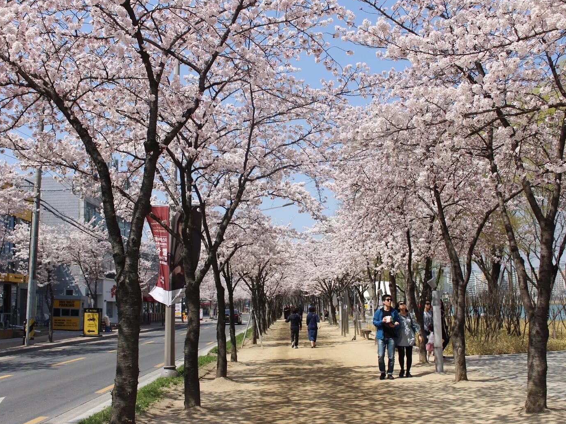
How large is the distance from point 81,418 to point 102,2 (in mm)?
6303

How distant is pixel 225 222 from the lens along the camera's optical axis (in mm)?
10483

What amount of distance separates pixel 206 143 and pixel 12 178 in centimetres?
1814

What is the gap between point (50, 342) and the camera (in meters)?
28.9

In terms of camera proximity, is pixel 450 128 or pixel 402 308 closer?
pixel 450 128

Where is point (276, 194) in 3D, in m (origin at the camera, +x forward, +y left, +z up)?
(13.93, 0.18, 0.44)

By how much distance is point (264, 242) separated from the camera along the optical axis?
66.8ft

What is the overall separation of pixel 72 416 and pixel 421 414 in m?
5.69

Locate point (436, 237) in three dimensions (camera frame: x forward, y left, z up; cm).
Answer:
(1593, -440, -74)

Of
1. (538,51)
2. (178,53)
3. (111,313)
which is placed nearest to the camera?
(538,51)

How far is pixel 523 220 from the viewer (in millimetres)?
23528

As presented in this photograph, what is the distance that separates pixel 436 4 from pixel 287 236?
15049 mm

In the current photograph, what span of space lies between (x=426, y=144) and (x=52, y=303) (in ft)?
96.0

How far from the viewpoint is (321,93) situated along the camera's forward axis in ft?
33.0

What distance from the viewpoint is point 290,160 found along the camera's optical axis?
39.1ft

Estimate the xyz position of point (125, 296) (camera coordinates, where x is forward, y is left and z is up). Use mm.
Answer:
(6115, 1767, -950)

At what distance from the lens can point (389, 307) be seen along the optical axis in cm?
1224

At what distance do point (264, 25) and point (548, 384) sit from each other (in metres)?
8.17

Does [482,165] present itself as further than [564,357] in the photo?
No

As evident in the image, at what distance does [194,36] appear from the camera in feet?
26.9

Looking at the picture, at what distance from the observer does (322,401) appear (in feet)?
31.8

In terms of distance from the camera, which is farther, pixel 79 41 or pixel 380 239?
pixel 380 239

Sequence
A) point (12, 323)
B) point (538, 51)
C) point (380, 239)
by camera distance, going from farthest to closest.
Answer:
point (12, 323), point (380, 239), point (538, 51)
